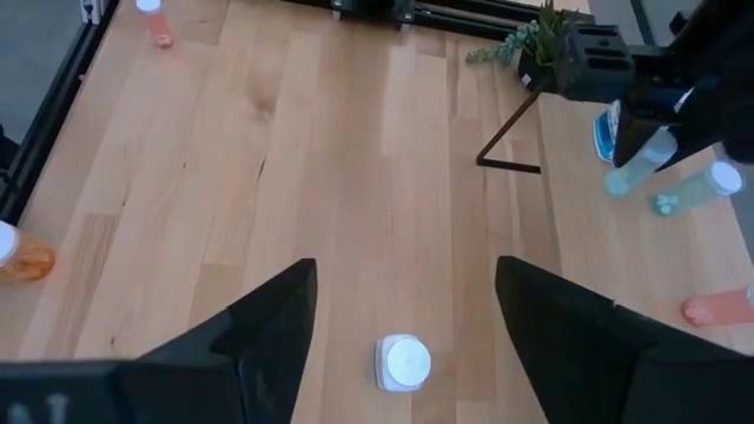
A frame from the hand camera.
Q: Needed: the hand-frame displacement taking the fingertips to the pink-red bottle located at <719, 309>. [inches] Count right and down and forward as positive.
A: (10.0, 4.7, 5.8)
Q: Measure the gap from the fingertips to the white bottle located at <404, 362>. [inches]
A: 9.6
